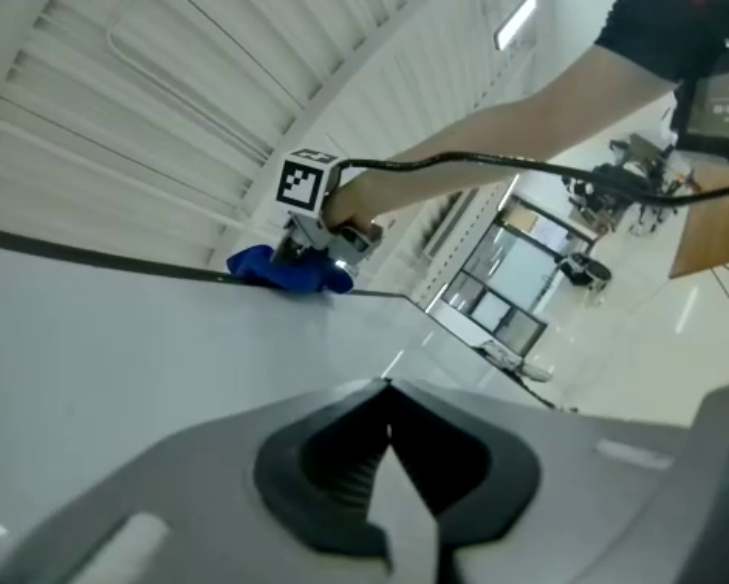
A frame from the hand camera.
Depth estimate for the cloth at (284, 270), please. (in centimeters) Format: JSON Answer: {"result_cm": 31}
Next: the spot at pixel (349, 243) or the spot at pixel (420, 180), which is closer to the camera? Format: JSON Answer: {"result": "spot at pixel (420, 180)"}
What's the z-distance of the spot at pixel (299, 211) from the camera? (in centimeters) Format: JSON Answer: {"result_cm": 27}
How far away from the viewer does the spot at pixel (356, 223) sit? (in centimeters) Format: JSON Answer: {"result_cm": 30}
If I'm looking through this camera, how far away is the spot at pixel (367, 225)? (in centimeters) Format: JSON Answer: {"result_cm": 30}
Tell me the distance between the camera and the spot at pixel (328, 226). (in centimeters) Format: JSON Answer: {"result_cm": 30}
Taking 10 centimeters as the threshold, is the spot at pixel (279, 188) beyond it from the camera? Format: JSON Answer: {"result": true}
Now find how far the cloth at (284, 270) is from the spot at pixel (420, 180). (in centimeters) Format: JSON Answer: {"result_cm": 21}
